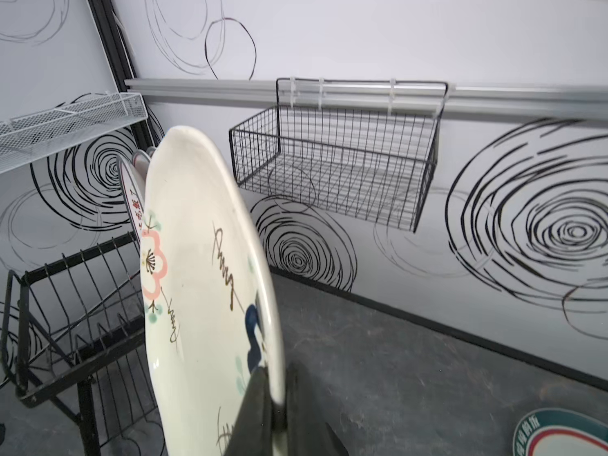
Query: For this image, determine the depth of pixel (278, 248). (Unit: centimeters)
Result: 73.2 centimeters from the camera.
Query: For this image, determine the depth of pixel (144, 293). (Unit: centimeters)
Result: 21.6 centimeters from the camera.
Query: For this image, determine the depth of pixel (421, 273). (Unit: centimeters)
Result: 59.3 centimeters from the camera.
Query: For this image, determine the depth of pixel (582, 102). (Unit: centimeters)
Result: 35.2 centimeters from the camera.
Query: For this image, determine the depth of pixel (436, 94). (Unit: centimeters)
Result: 38.9 centimeters from the camera.
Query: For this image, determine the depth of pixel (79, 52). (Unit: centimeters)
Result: 52.8 centimeters from the camera.
